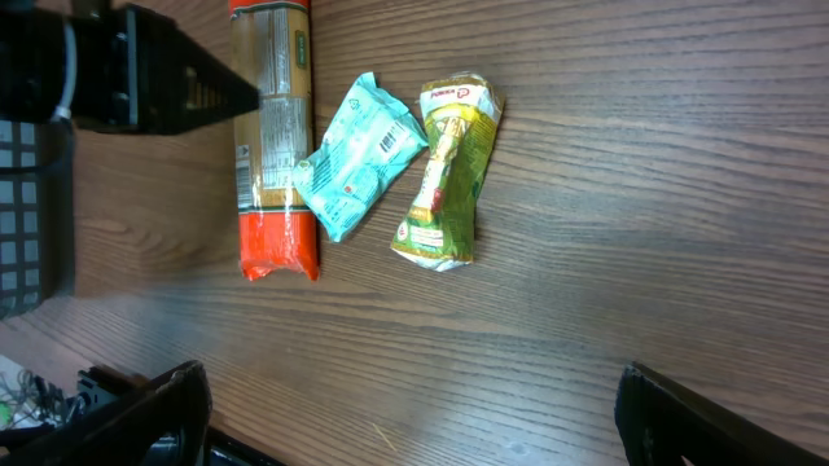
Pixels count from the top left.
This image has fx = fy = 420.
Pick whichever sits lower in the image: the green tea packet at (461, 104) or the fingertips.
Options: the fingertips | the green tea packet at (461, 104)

the fingertips

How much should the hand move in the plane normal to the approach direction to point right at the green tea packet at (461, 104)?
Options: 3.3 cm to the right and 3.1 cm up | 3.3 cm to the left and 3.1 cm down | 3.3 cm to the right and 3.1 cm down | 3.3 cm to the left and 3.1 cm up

3.3 cm to the right and 3.1 cm up

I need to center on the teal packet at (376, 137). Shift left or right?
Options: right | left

left

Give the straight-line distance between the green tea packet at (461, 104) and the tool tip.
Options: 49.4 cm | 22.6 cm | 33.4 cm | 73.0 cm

22.6 cm

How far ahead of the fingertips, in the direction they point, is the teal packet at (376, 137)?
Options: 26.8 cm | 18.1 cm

26.8 cm

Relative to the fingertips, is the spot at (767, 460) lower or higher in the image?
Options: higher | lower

lower

